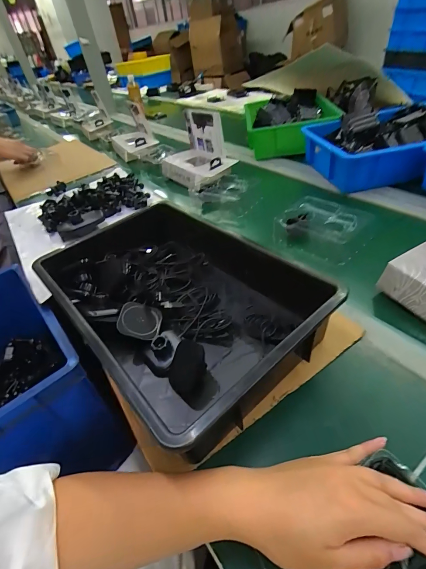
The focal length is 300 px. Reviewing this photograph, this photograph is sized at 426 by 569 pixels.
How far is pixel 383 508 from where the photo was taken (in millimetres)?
225

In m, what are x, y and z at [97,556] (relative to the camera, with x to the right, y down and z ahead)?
(-0.100, 0.236, 0.263)

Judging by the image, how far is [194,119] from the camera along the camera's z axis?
2.924 feet

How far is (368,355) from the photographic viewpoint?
39.9 centimetres

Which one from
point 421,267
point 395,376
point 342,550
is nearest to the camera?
point 342,550

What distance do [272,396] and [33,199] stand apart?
37.44 inches

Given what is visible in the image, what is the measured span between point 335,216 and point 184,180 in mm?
465

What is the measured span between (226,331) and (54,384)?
0.946 ft

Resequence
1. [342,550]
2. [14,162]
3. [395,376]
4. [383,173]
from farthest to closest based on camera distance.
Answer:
[14,162] > [383,173] > [395,376] > [342,550]

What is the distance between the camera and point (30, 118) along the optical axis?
2.03m

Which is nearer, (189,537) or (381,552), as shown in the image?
(381,552)

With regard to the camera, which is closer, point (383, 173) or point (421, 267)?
point (421, 267)

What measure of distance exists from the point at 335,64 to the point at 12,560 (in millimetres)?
1439

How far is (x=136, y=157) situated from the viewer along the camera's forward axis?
1.11 meters

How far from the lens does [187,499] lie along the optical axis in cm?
25.5

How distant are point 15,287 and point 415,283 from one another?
83.2 centimetres

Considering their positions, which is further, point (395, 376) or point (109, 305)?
point (109, 305)

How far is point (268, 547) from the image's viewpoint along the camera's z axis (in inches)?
8.77

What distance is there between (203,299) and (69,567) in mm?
330

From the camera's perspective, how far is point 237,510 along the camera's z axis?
0.776ft

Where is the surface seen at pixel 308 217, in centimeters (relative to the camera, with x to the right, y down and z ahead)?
(19.4, -13.7, 61.6)

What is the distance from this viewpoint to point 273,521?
0.23m

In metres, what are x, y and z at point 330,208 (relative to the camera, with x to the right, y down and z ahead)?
(0.242, -0.156, 0.623)
